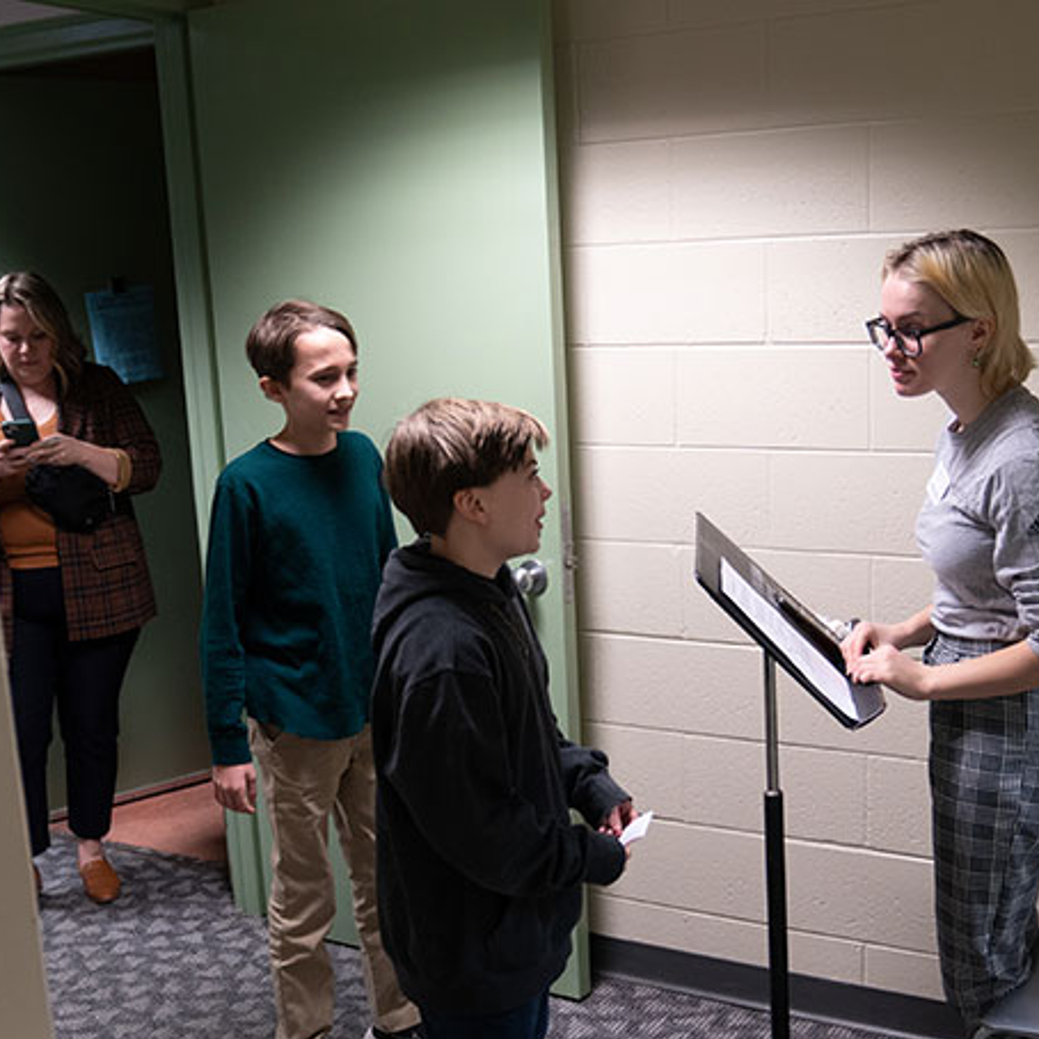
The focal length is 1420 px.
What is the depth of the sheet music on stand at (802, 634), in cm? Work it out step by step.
Opposite edges: (694, 536), (882, 715)
Real size ≈ 38.0 cm
Size in pixels = √((882 − 694)² + (715 − 536)²) = 260 px
Distance = focal length × real size / size in pixels = 1420 × 38.0 / 260 = 207.5 cm
